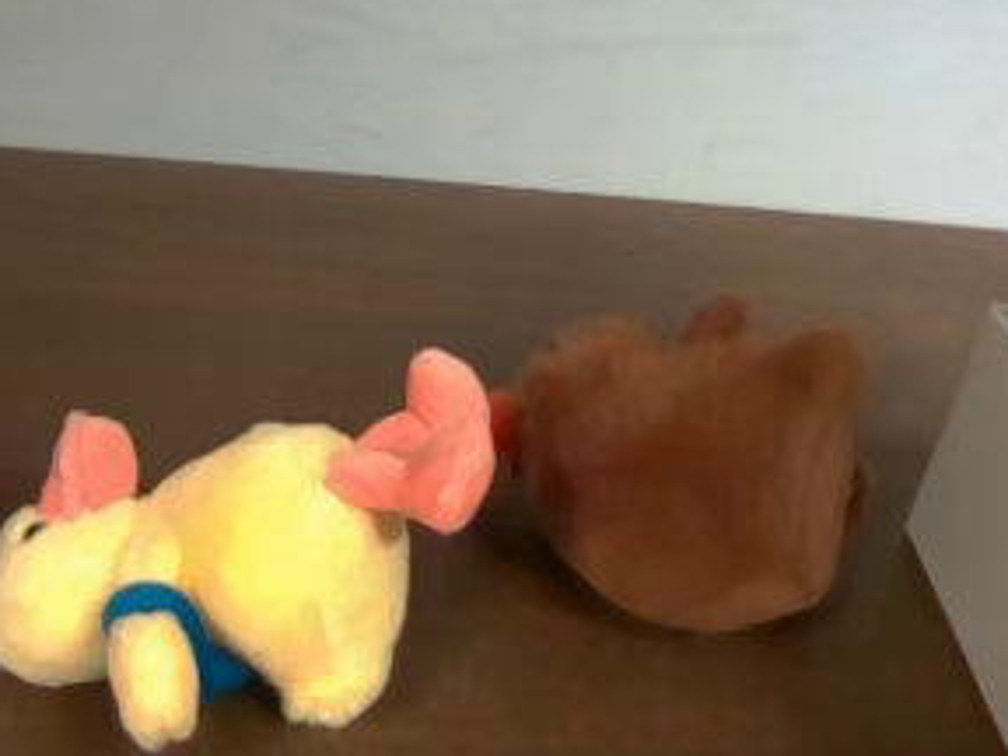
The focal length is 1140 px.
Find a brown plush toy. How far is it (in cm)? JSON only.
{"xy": [677, 439], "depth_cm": 32.8}
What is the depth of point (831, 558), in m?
0.339
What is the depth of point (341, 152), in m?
0.629
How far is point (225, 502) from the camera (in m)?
0.288
